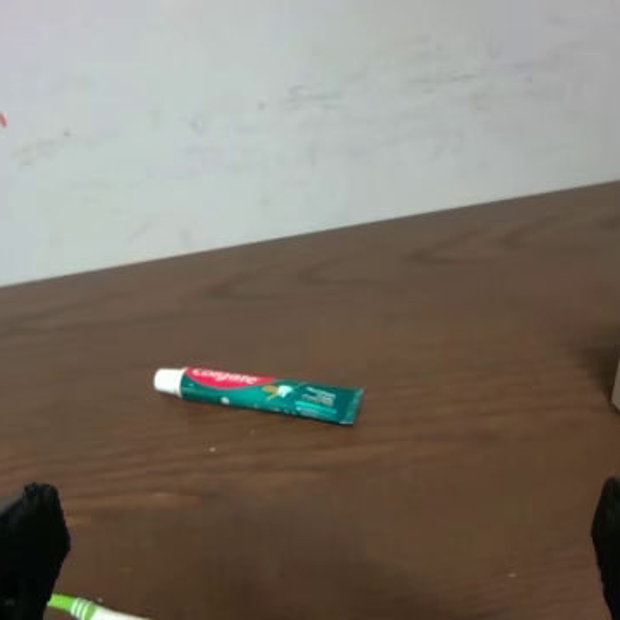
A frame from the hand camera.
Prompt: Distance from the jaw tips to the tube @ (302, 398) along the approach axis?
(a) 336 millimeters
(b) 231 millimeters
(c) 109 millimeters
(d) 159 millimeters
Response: b

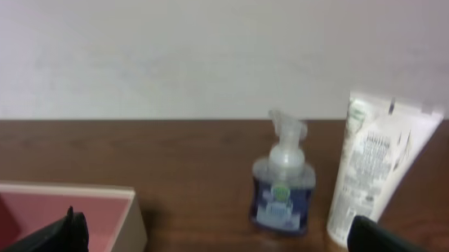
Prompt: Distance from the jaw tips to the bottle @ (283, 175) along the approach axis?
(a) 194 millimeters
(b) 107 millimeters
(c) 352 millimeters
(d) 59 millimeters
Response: a

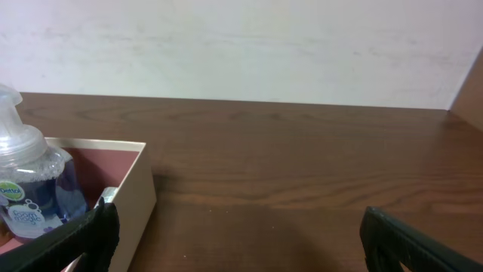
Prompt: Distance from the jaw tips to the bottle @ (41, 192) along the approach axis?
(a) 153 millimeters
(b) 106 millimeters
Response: b

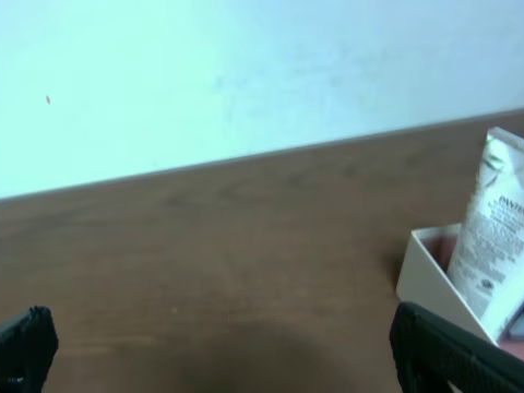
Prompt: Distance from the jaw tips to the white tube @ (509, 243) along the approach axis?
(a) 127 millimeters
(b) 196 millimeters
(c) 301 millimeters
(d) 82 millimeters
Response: a

